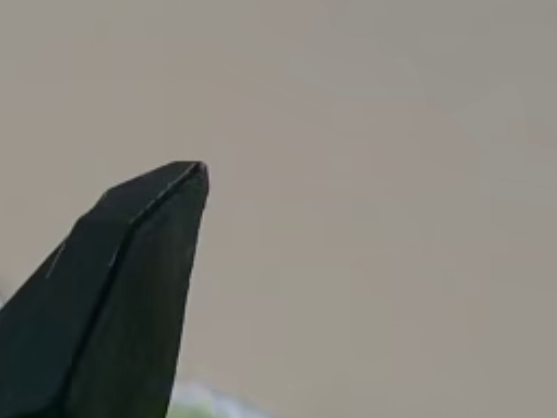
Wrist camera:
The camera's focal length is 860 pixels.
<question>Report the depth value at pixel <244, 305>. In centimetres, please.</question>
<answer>Estimated at 26.5 centimetres.</answer>
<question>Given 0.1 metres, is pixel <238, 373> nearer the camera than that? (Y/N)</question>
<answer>N</answer>
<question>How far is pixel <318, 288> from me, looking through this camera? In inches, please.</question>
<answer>10.6 inches or so.</answer>
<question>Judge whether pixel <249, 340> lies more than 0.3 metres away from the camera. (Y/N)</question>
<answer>N</answer>
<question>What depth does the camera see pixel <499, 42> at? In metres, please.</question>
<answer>It's about 0.384 metres away.</answer>
